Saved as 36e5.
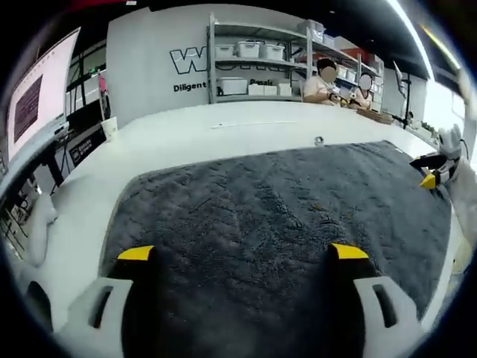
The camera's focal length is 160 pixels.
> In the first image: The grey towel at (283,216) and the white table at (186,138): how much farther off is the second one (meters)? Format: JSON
{"estimate_m": 0.21}
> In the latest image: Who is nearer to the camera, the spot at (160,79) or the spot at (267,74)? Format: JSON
{"estimate": "spot at (160,79)"}
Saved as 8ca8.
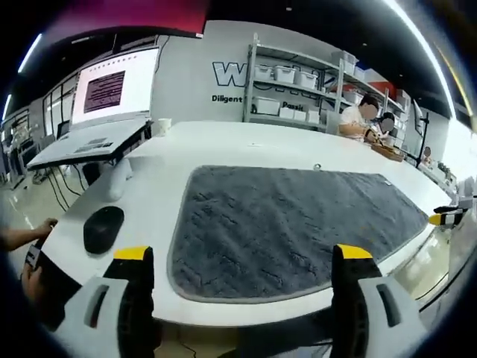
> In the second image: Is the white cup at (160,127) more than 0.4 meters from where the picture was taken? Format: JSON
{"estimate": true}
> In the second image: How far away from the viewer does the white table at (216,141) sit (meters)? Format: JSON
{"estimate_m": 0.62}
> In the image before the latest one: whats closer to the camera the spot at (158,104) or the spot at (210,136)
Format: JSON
{"estimate": "spot at (210,136)"}
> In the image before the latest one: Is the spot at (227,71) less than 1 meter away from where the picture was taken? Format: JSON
{"estimate": false}
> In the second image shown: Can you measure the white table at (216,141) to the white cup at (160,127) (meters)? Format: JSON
{"estimate_m": 0.31}
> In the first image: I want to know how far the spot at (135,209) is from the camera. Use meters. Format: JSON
{"estimate_m": 0.15}
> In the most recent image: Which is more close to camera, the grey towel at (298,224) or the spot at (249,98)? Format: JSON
{"estimate": "grey towel at (298,224)"}
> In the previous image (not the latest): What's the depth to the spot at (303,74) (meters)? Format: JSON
{"estimate_m": 2.48}
